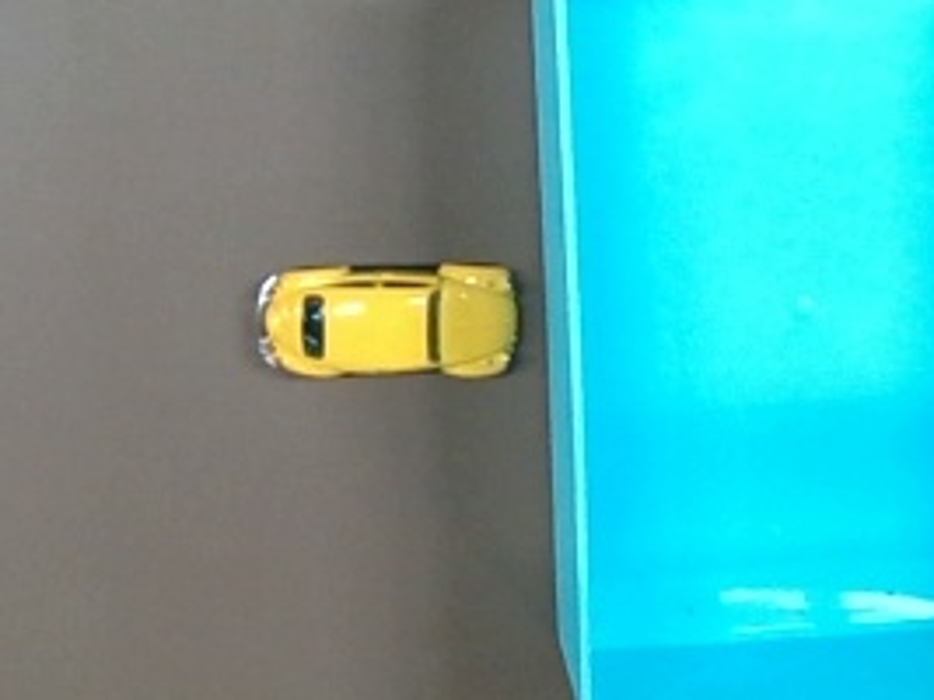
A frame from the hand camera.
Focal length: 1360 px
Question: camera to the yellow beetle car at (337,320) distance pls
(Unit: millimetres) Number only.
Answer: 556

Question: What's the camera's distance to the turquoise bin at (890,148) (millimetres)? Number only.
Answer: 577

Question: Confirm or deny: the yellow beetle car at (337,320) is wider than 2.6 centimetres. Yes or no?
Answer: yes

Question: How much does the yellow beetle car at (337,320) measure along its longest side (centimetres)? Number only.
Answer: 10.7

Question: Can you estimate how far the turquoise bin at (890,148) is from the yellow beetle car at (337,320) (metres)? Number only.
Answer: 0.249

